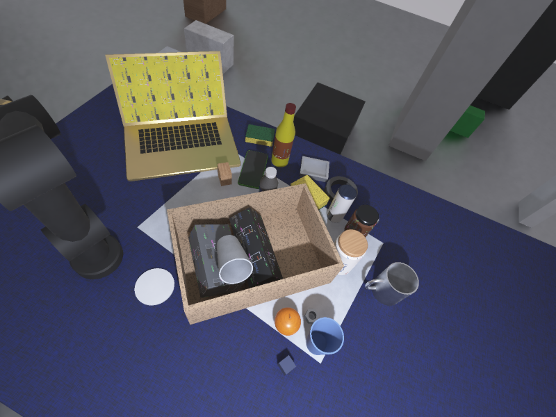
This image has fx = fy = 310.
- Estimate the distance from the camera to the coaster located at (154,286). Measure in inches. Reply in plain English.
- It's about 30.3 inches away.
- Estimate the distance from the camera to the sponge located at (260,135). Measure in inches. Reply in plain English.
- It's about 42.6 inches away.
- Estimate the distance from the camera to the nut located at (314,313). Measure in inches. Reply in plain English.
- It's about 30.8 inches away.
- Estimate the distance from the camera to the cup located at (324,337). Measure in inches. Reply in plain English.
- It's about 29.8 inches away.
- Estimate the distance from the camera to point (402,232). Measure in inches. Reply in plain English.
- It's about 38.2 inches away.
